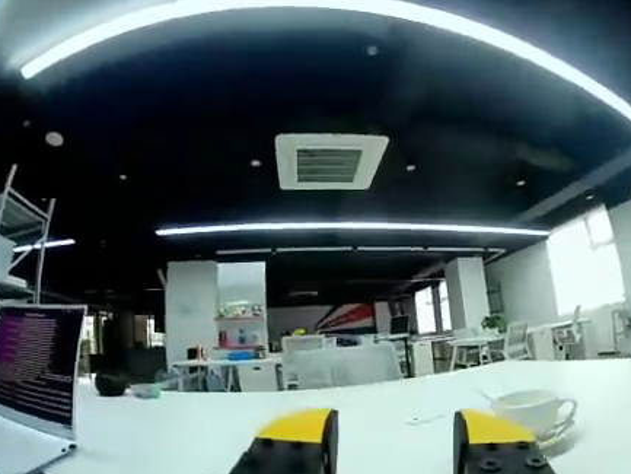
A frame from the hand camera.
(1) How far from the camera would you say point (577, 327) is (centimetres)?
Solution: 310.9
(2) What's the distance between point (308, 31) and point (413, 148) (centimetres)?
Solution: 166.5
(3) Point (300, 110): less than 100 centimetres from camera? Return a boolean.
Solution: false
